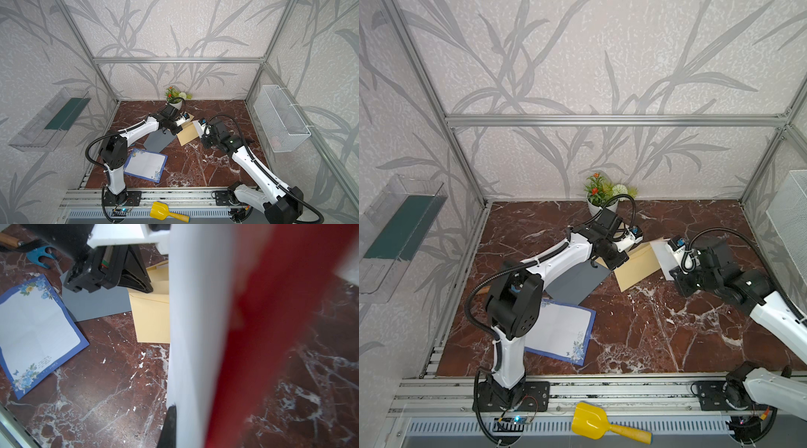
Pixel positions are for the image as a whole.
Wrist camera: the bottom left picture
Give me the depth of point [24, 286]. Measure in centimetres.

33.0 centimetres

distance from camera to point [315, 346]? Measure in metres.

0.319 metres

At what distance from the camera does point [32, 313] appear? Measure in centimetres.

31.2 centimetres

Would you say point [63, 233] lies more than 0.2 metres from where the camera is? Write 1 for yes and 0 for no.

0

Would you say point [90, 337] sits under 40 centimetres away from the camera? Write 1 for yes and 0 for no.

1

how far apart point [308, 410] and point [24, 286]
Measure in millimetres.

721 millimetres

